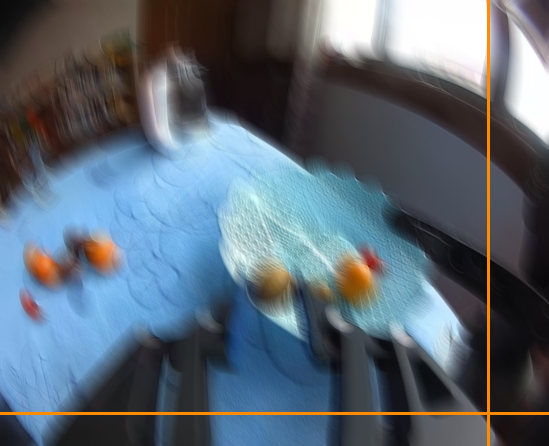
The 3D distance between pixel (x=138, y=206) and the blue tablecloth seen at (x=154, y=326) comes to 17.8 centimeters.
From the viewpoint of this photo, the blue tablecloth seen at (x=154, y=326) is 16.2 centimeters away.
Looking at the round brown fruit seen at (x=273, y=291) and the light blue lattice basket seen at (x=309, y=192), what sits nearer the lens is the round brown fruit.
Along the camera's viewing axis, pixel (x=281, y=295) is 11.6 centimeters out.
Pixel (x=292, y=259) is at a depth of 22.8 centimeters.
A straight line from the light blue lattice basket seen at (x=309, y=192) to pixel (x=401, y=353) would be 23.5 centimeters long.
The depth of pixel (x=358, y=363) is 5.2 centimeters.
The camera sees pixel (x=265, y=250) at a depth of 22.8 centimeters.
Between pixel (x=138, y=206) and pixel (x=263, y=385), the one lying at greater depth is pixel (x=138, y=206).
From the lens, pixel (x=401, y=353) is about 5.3 centimeters away.
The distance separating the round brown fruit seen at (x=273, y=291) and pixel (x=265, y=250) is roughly 11.3 centimeters.
